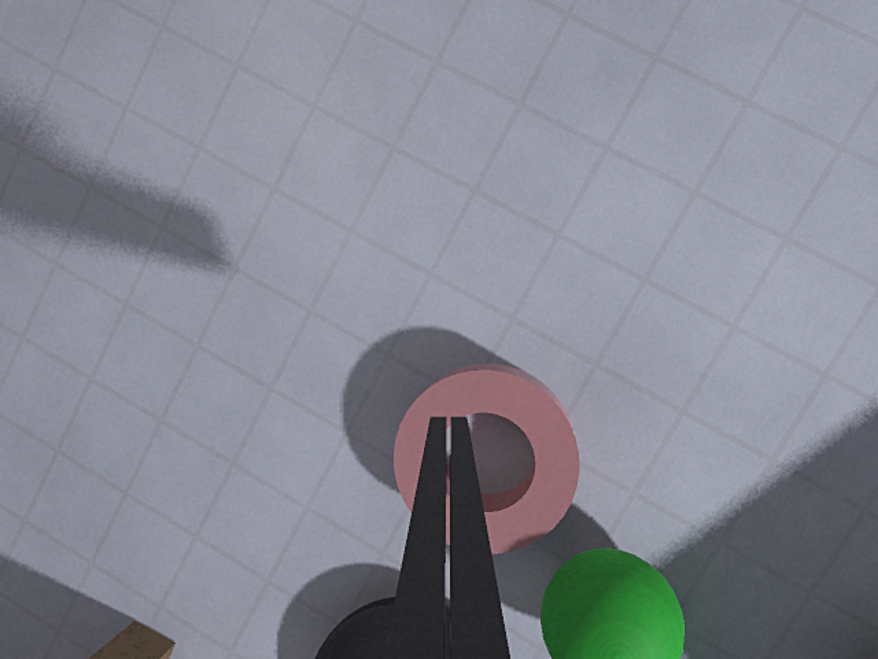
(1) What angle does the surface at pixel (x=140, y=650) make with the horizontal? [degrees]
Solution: 90
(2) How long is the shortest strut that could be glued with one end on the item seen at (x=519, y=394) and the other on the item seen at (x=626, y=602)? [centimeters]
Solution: 1.1
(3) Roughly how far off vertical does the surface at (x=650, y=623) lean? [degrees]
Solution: 54
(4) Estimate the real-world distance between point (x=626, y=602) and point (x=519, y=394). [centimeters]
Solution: 6.6
